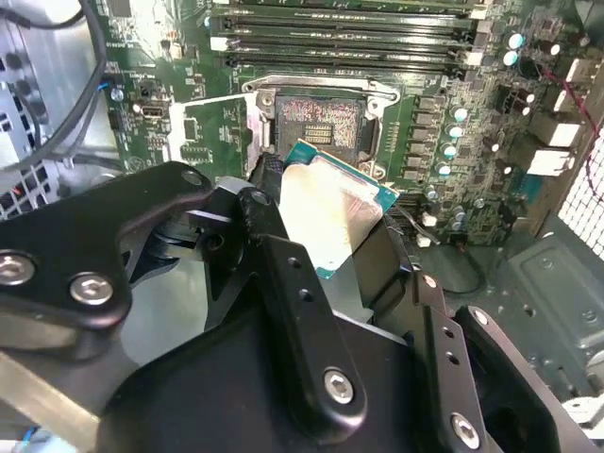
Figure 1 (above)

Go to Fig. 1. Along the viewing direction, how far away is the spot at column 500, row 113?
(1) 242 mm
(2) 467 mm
1
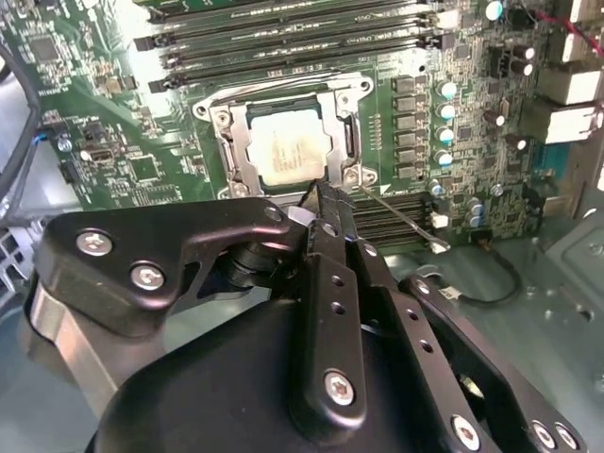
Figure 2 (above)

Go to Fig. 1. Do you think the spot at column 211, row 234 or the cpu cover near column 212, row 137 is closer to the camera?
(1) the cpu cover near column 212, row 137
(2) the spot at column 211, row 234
2
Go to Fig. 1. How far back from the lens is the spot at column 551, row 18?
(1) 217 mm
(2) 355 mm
1
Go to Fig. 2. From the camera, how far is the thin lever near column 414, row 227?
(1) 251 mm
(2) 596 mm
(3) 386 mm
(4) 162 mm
1
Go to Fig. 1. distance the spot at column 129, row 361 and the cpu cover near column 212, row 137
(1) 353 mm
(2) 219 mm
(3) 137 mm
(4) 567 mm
2
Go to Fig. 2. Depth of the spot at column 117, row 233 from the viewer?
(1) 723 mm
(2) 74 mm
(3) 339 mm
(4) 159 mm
2
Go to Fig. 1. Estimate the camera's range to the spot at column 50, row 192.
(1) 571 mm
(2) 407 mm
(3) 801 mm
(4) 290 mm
4
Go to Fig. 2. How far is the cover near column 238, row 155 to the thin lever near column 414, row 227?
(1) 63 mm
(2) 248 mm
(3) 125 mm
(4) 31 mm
3
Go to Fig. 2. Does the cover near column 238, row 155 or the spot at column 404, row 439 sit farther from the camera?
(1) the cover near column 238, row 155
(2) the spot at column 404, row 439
1
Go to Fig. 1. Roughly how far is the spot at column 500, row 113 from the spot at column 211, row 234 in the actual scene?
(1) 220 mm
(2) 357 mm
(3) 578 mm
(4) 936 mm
1
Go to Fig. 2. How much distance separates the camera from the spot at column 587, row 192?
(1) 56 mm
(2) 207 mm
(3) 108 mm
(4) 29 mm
2
